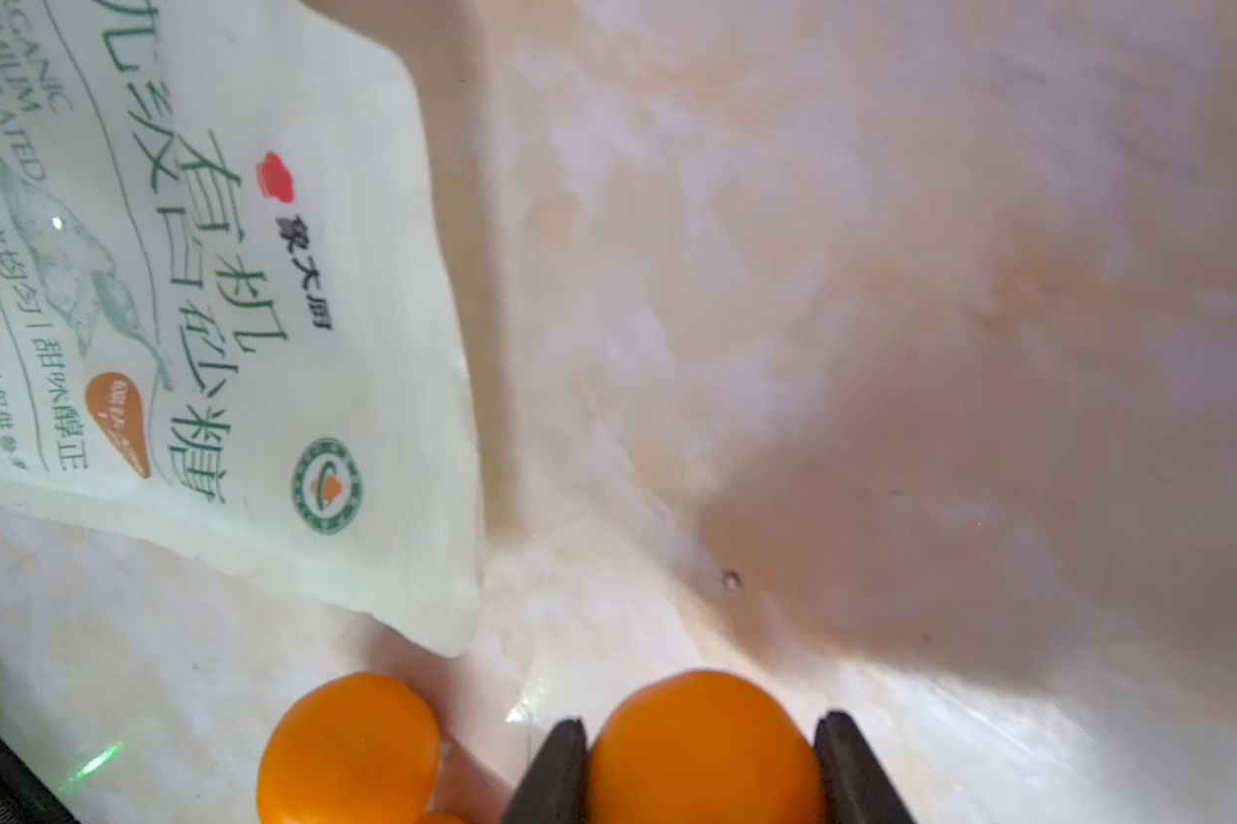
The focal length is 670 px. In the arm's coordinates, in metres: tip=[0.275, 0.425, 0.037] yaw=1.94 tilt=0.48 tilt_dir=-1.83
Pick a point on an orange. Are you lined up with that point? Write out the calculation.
Orange: at (706, 818)
Spot straight below the gripper: (697, 752)
Gap right in the picture ≈ 0.008 m
Gap up in the picture ≈ 0.007 m, ignoring height (the point only appears below the landing spot because of the viewpoint)
Picture right, in the arm's axes = (cos(yaw), sin(yaw)) = (cos(1.94), sin(1.94)) = (-0.361, 0.933)
Picture up, in the arm's axes = (-sin(yaw), cos(yaw)) = (-0.933, -0.361)
Move = gap right × picture right + gap up × picture up = 0.008 × (-0.361, 0.933) + 0.007 × (-0.933, -0.361) = (-0.009, 0.005) m
Target = tip + move = (0.275, 0.425) + (-0.009, 0.005) = (0.266, 0.430) m
Length of the move = √((-0.009)² + 0.005²) = 0.010 m
Lined up (within 0.02 m)? 0.010 < 0.02, so yes
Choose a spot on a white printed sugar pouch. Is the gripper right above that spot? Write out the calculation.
White printed sugar pouch: at (114, 284)
Spot straight below the gripper: (697, 752)
Gap right in the picture ≈ -0.148 m
Gap up in the picture ≈ 0.058 m
Picture right, in the arm's axes = (cos(yaw), sin(yaw)) = (cos(1.94), sin(1.94)) = (-0.361, 0.933)
Picture up, in the arm's axes = (-sin(yaw), cos(yaw)) = (-0.933, -0.361)
Move = gap right × picture right + gap up × picture up = -0.148 × (-0.361, 0.933) + 0.058 × (-0.933, -0.361) = (-0.001, -0.159) m
Target = tip + move = (0.275, 0.425) + (-0.001, -0.159) = (0.274, 0.266) m
Length of the move = √((-0.001)² + (-0.159)²) = 0.159 m
Lined up (within 0.02 m)? 0.159 ≥ 0.02, so no
